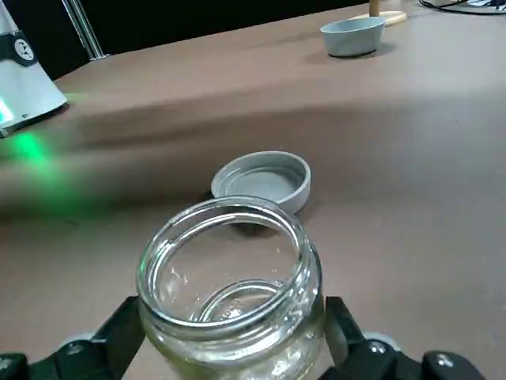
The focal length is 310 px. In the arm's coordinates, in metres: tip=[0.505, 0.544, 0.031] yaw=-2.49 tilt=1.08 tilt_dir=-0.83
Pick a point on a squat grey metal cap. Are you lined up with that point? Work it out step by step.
Squat grey metal cap: pixel (274, 176)
Where the gripper would land, going straight down: (248, 331)
Offset right in the image ≈ 0.025 m
Offset up in the image ≈ 0.141 m
Image right, in the arm's axes = (cos(yaw), sin(yaw)) = (cos(-2.49), sin(-2.49)) = (-0.795, -0.606)
Image up, in the arm's axes = (-sin(yaw), cos(yaw)) = (0.606, -0.795)
Move = offset right · image right + offset up · image up = 0.025 · (-0.795, -0.606) + 0.141 · (0.606, -0.795) = (0.066, -0.127) m
Target = tip + move = (0.505, 0.544) + (0.066, -0.127) = (0.571, 0.417) m
Distance to move = √(0.066² + (-0.127)²) = 0.143 m
Lined up (within 0.02 m)? 0.143 ≥ 0.02, so no
